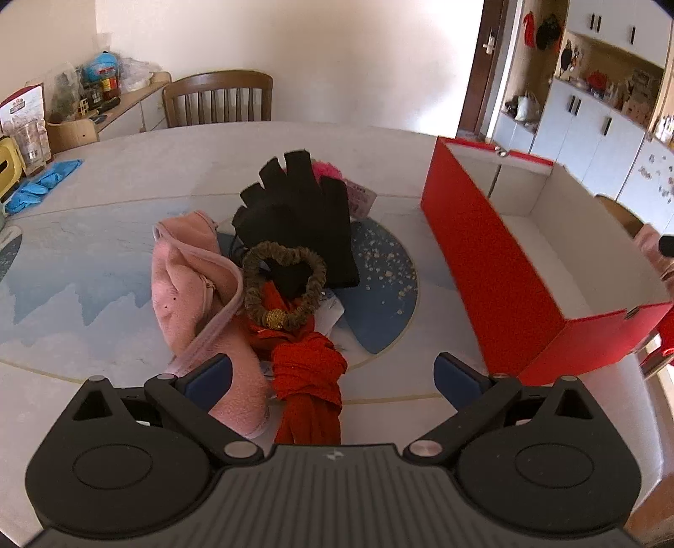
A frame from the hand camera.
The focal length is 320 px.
Prompt: Range to the surface at 190,187?
Response: 429 millimetres or so.

Prompt: I need to know which of the surface at 549,377 and the surface at 121,175 is farther from the camera.
Response: The surface at 121,175 is the farther one.

Prompt: Length of the straight line joining the surface at 339,146 and the surface at 336,12?
Response: About 871 millimetres, straight-line.

Prompt: I need the depth offset of the surface at 336,12 relative to the surface at 339,146, please.
Response: It's 352 millimetres deeper.

Prompt: Roughly how far is the surface at 190,187 from the surface at 217,47 in the actual scene?
Response: Approximately 990 millimetres.

Prompt: The surface at 240,526 or the surface at 217,47, farther from camera?
Response: Farther: the surface at 217,47

Prompt: Distance of the surface at 121,175 relative to the surface at 240,526?
Response: ~613 millimetres

